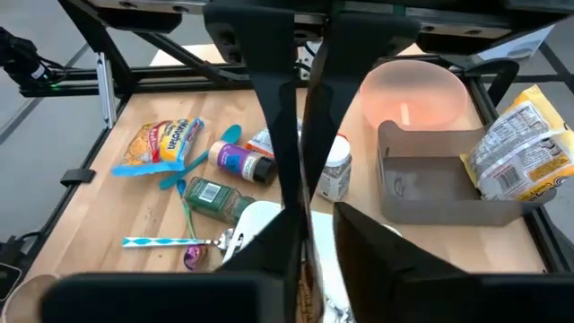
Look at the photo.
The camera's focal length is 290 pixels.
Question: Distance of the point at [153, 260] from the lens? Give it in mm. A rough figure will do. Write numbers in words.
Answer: four hundred nineteen millimetres

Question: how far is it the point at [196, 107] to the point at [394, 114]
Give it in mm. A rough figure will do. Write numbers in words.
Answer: three hundred ninety-nine millimetres

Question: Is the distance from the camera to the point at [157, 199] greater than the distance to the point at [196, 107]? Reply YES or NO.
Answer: NO

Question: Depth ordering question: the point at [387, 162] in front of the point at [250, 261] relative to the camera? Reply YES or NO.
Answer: NO

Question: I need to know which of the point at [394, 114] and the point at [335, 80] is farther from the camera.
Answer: the point at [394, 114]

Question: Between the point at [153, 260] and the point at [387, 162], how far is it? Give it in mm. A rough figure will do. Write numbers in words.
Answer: three hundred ninety-two millimetres

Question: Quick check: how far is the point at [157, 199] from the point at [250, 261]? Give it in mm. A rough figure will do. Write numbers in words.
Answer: four hundred seventy-two millimetres

